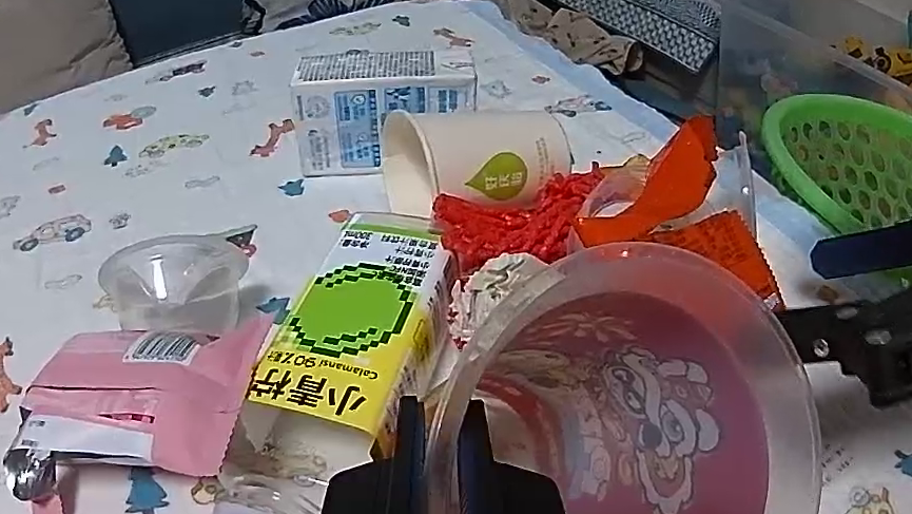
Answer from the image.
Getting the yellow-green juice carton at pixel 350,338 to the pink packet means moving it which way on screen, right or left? Left
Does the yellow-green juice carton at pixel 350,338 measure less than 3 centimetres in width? No
